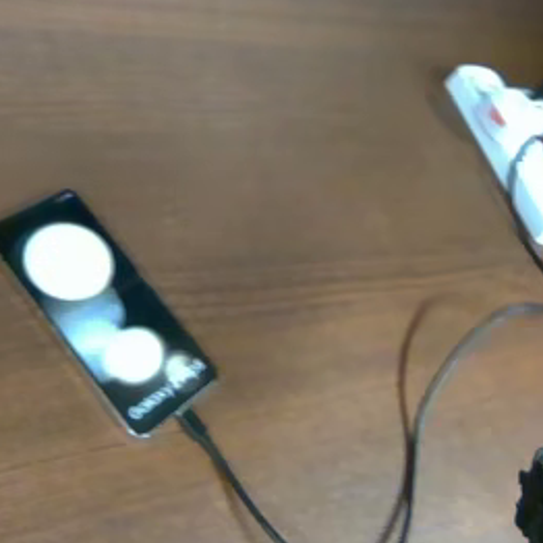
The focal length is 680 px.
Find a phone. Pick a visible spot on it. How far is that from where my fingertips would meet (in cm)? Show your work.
Where the fingertips would meet: pixel (220, 476), depth ≈ 9.5 cm
Phone: pixel (135, 351), depth ≈ 41.7 cm
Ahead = object depth − fingertip depth = 41.7 − 9.5 = 32.2 cm
Right of the fingertips ≈ -5.6 cm
Down from the fingertips ≈ 3.6 cm
Total distance = √(ahead² + right² + down²) = √(32.2² + (-5.6)² + 3.6²) = 32.9 cm
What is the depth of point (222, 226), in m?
0.505
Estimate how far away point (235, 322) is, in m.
0.465
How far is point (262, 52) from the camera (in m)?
0.634
